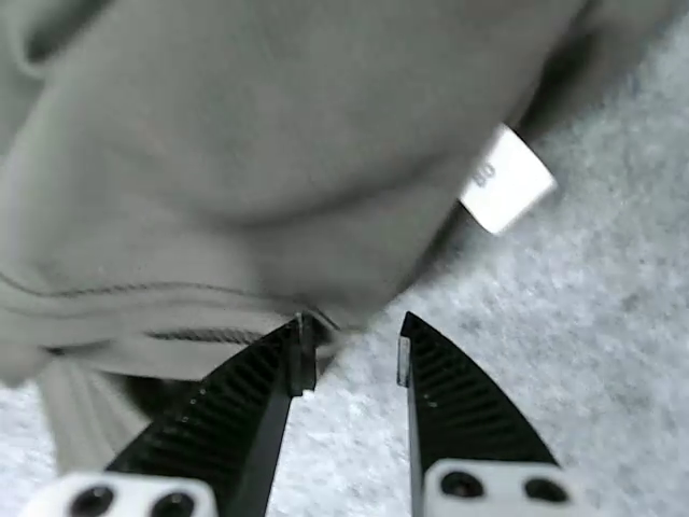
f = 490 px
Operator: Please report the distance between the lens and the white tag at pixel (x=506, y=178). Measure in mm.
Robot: 123 mm
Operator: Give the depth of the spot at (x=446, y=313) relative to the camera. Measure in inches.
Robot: 5.5 in
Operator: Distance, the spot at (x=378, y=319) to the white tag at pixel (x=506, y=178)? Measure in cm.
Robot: 5.1 cm
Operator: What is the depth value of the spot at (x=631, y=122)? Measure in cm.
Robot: 11.6 cm
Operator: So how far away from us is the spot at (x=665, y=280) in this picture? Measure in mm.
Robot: 129 mm
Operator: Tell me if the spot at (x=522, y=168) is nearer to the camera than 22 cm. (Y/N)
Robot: Y
